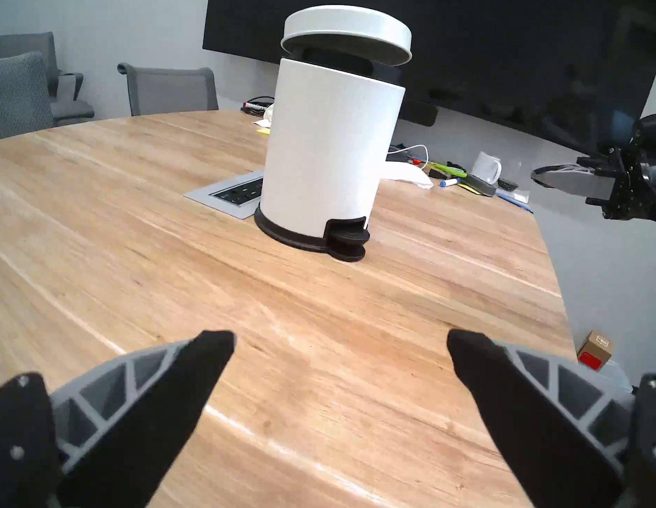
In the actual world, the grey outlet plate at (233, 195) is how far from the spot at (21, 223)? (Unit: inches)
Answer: 12.2 inches
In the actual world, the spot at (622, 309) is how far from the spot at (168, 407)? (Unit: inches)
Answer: 66.9 inches
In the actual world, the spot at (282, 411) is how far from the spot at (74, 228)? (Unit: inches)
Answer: 13.6 inches
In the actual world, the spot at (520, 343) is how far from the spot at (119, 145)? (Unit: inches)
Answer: 32.1 inches
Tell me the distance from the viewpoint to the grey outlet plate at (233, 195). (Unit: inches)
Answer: 22.9 inches
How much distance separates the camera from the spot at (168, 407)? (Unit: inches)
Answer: 3.1 inches
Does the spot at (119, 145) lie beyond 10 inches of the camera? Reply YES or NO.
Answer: YES
